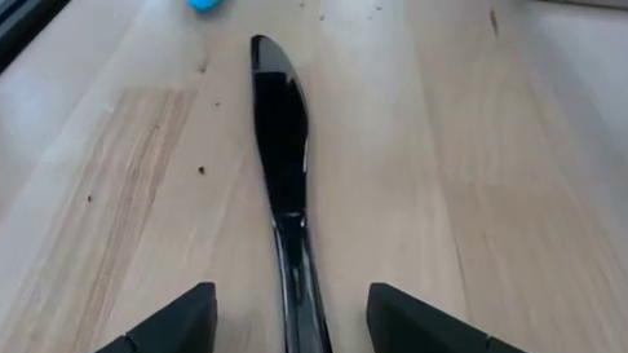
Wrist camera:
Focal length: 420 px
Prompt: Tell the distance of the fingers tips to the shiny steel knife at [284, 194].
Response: I'd put it at 0.038 metres.

